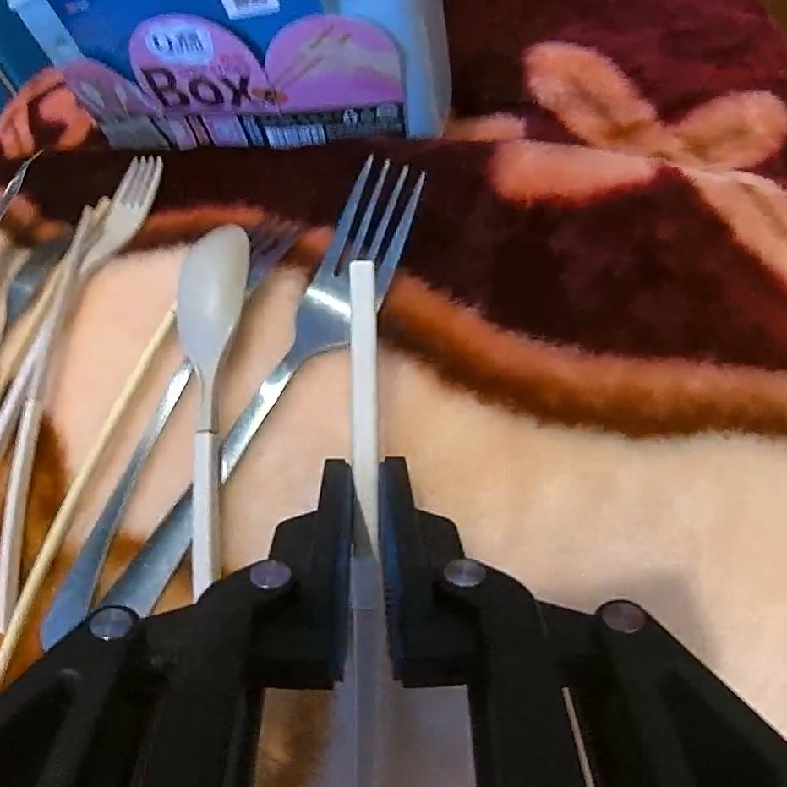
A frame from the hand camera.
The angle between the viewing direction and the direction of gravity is 24 deg.
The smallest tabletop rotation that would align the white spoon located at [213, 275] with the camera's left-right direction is 89 deg.
